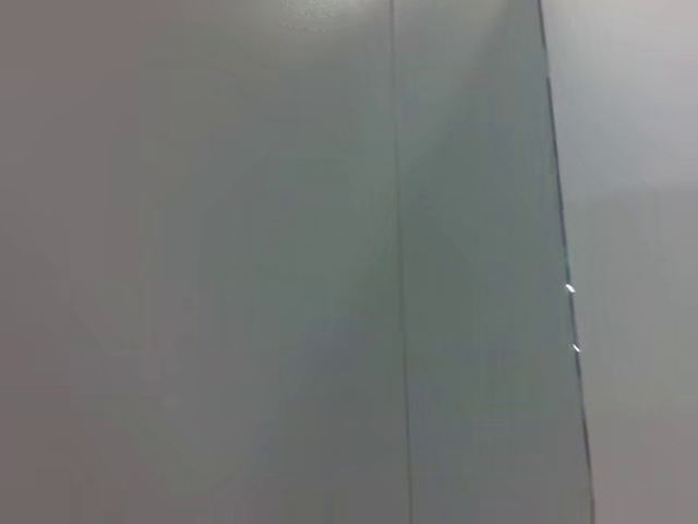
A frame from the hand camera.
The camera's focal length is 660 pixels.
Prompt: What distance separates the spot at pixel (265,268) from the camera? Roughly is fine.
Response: The depth is 43 centimeters.

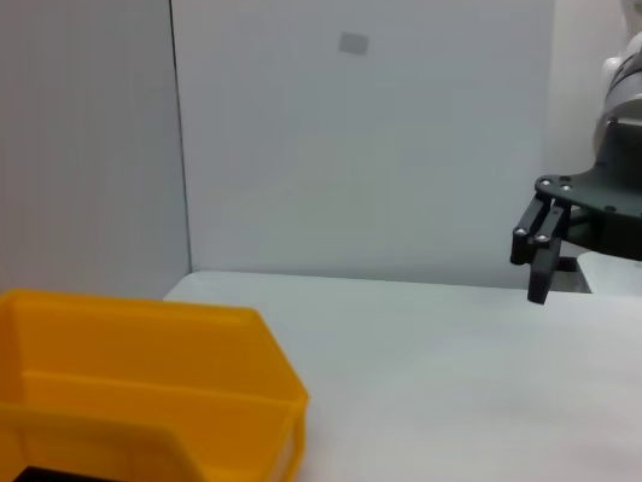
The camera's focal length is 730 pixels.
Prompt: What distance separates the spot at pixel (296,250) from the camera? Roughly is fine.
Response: The depth is 87 centimeters.

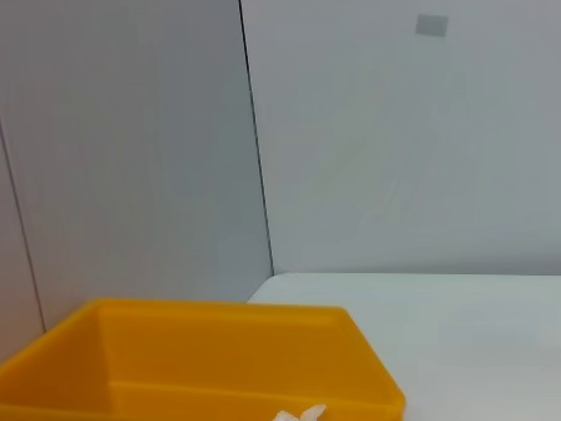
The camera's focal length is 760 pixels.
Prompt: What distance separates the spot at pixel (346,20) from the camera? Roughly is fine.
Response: The depth is 79 centimeters.

